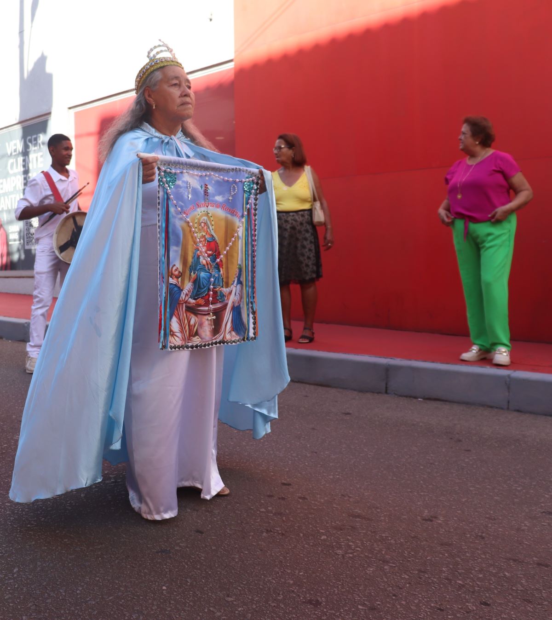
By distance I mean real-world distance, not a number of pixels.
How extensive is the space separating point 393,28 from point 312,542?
644 cm

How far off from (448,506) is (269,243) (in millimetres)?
1389

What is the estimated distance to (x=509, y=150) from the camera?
7148 mm

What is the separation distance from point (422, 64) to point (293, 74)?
1.78 metres

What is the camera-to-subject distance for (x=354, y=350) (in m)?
6.72

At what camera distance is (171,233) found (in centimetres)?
302

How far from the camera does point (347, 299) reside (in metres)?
8.51

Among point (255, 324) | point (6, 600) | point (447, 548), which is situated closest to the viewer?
point (6, 600)

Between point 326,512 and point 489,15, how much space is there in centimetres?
571

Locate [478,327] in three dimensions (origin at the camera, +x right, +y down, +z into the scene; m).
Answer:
(1.61, 0.14, 6.09)

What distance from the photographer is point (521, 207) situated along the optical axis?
588 centimetres

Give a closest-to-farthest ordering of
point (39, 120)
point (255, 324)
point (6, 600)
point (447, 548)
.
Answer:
1. point (6, 600)
2. point (447, 548)
3. point (255, 324)
4. point (39, 120)

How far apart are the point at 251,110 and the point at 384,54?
2.07 meters

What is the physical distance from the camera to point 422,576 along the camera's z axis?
2580mm

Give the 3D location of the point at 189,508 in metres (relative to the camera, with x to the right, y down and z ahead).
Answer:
(-0.36, 0.82, 3.18)

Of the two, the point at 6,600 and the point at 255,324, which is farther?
the point at 255,324

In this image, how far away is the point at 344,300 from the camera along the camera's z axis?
28.1 feet

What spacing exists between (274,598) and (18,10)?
1396cm

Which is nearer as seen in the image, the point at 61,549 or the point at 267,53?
the point at 61,549

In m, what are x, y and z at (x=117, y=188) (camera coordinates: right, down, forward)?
(-0.60, -0.46, 2.92)

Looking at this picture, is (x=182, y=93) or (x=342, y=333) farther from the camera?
(x=342, y=333)

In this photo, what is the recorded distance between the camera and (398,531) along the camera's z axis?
2992 millimetres

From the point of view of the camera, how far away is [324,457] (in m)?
4.00
